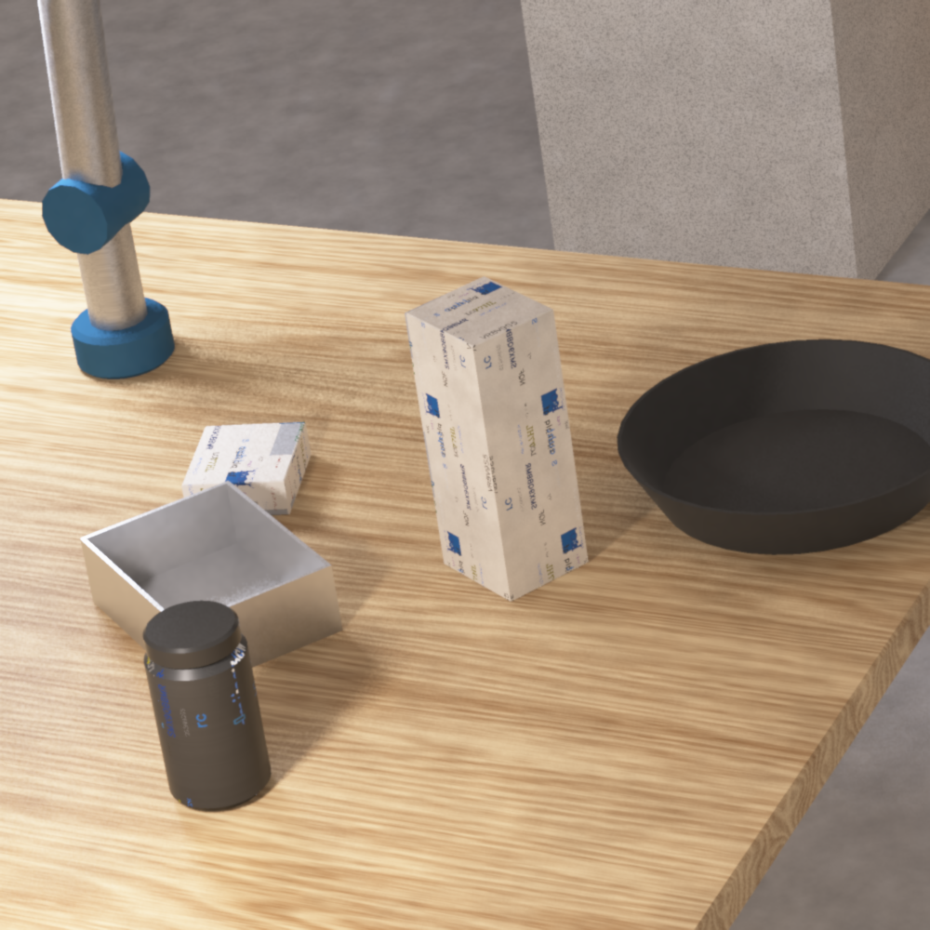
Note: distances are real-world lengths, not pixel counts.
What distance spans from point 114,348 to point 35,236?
0.933 ft

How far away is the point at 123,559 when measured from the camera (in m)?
2.788

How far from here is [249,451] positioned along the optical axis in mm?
2891

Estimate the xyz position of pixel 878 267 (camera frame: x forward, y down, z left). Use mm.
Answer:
(4449, -212, -444)

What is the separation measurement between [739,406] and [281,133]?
7.145 feet

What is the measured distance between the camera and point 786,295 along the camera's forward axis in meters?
3.048

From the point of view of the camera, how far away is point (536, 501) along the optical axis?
2.704 m

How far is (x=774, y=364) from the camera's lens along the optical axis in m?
2.887

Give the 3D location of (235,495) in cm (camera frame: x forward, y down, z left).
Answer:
(279.9, 2.0, 15.5)

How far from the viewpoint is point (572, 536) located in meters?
2.734

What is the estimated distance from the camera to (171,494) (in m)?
2.909

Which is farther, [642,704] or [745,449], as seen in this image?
[745,449]

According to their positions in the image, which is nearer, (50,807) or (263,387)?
(50,807)

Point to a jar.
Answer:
(205, 706)

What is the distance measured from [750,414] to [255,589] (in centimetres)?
37.6

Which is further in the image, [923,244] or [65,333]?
[923,244]

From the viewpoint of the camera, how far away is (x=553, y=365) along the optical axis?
8.773 ft

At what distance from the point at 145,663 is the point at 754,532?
43.4 centimetres
